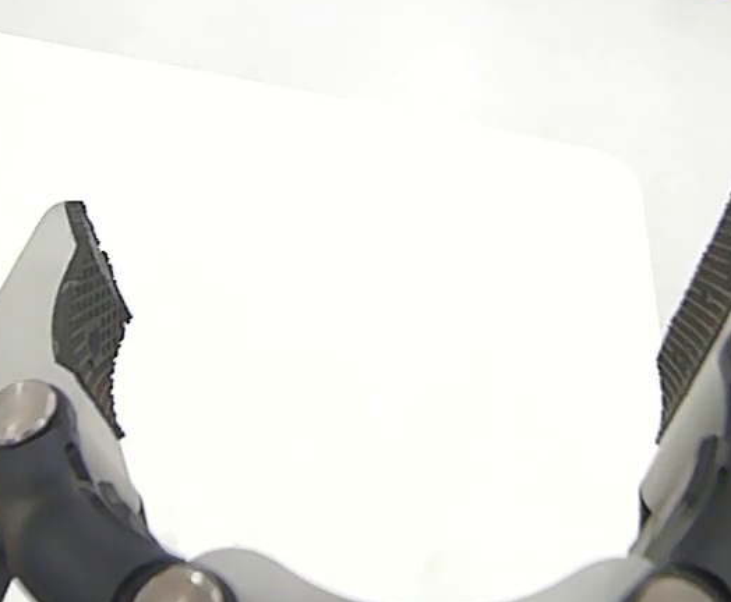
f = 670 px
(1) From the camera, how far is point (148,197)? A rough figure will do.
Solution: around 38 centimeters
(2) What distance is point (373,13) from the camera at? A rough figure will do.
Solution: around 151 centimeters
(3) Please tell me whether point (212,64) or point (307,204) is farther from the camera.
Solution: point (212,64)
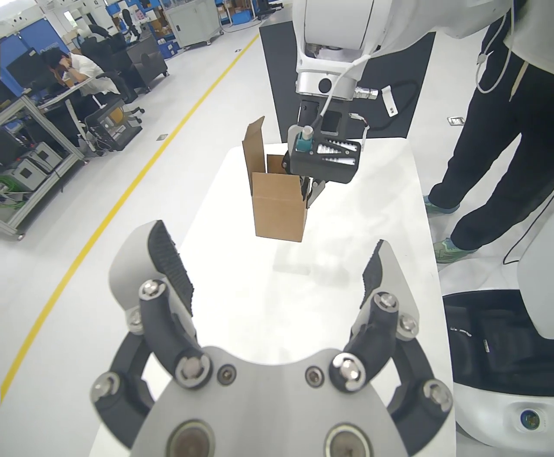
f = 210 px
(4) From the camera, how far is the carton seen at (277,203)? A rough figure will do.
Solution: around 32 centimeters
(5) What distance is point (75,194) from the camera at? A rough figure will do.
Solution: around 217 centimeters
(6) Please tell me whether point (405,198) or point (385,257) is farther from the camera.
Solution: point (405,198)
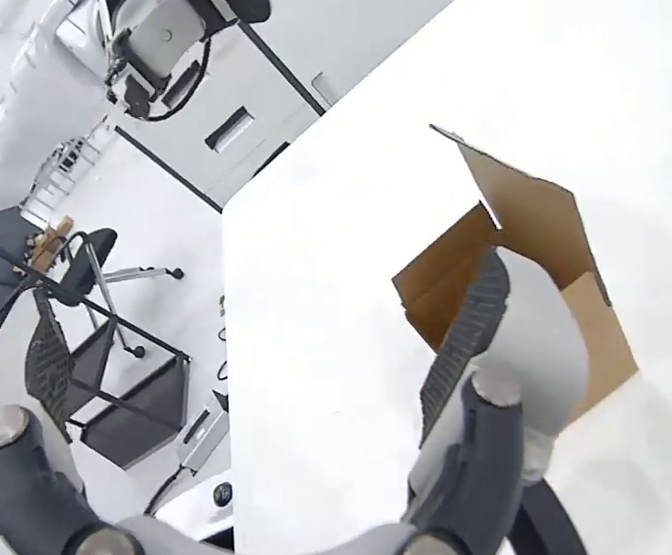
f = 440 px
(7) From the camera, how far is point (29,272)? A rough figure will do.
Solution: around 140 centimeters
(8) What distance is point (547,413) from the camera at? A rough figure will do.
Solution: around 8 centimeters
(9) Please tell me whether point (486,382) or point (285,436) is farther from the camera.
Solution: point (285,436)
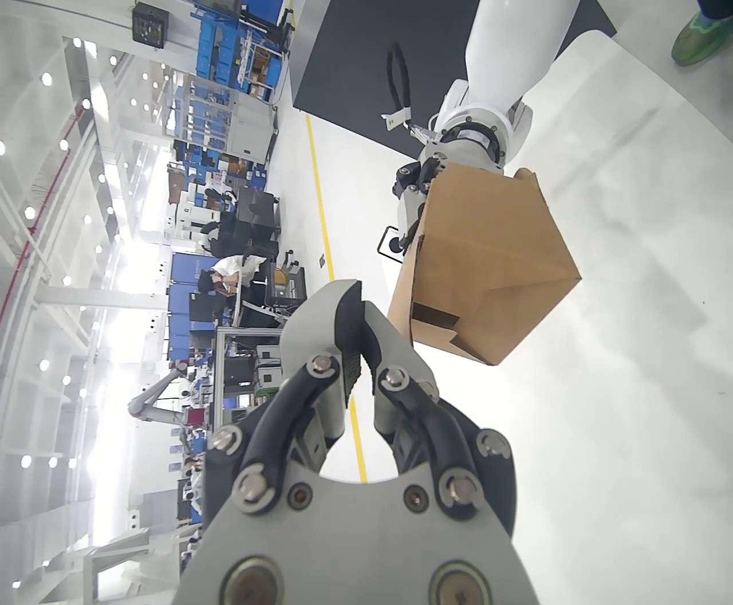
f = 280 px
(10) From the camera, how far is point (461,362)? A rough figure will do.
Solution: around 53 centimeters
(11) What distance is point (505,373) from the camera at? A rough figure will do.
Solution: around 45 centimeters
(12) Please tell me whether point (101,95) or point (512,70) is farther from the camera.
Solution: point (101,95)
